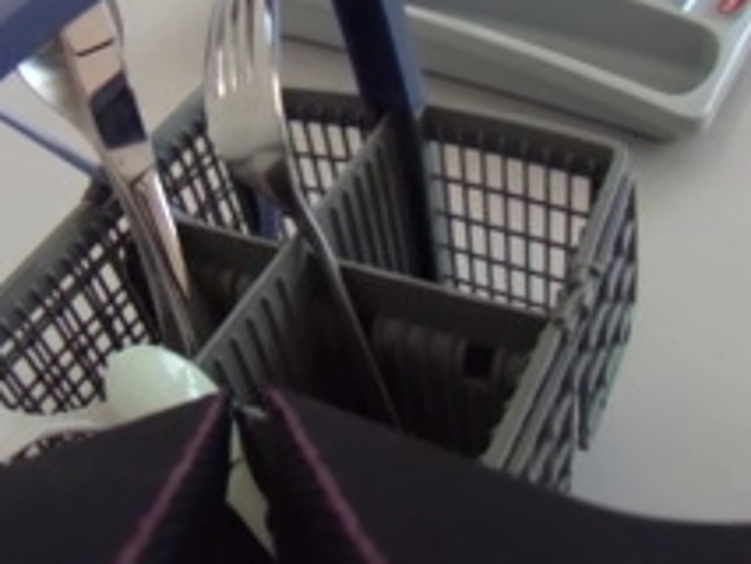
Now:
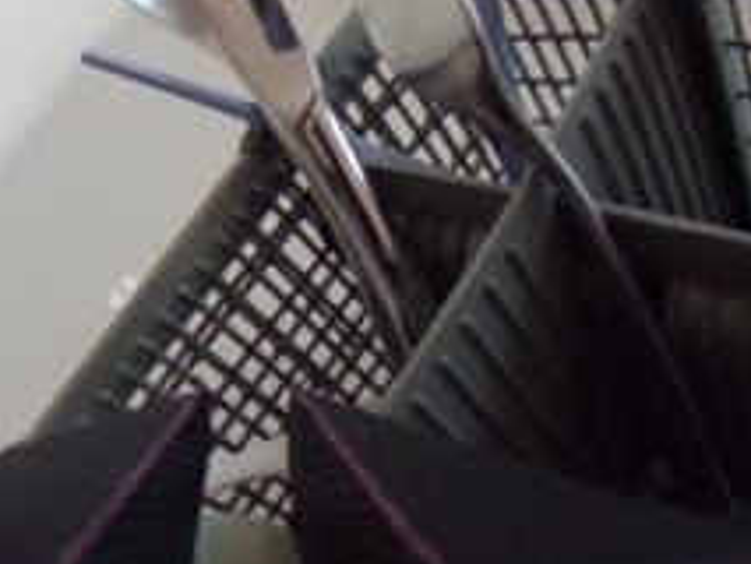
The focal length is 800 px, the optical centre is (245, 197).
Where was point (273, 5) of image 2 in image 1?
[131, 100]
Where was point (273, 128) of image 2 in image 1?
[111, 184]
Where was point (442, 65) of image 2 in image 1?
[247, 158]
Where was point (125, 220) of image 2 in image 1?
out of view
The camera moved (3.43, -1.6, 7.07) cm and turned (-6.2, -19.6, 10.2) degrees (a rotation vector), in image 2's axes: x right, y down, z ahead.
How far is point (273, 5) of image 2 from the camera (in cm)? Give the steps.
Same point in image 1: (131, 100)
Lens distortion: small
Without the rotation = (131, 100) rotated by (6.2, 19.6, -10.2) degrees = (383, 7)
Disparity in x = 383 - 273 = 110 px
Pixels from centre = 383 - 245 = 138 px
Depth = (focal length * move right - pixels from centre * move ahead) / disparity = (800 * 3.43 - 138 * 7.07) / 110 = (2744 - 975.66) / 110 = 1768.34 / 110 = 16.1 cm
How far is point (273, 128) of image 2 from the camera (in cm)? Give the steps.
Same point in image 1: (111, 184)
Lens distortion: small
Without the rotation = (111, 184) rotated by (6.2, 19.6, -10.2) degrees = (378, 96)
Disparity in x = 378 - 273 = 105 px
Pixels from centre = 378 - 245 = 133 px
Depth = (focal length * move right - pixels from centre * move ahead) / disparity = (800 * 3.43 - 133 * 7.07) / 105 = (2744 - 940.31) / 105 = 1803.69 / 105 = 17.2 cm
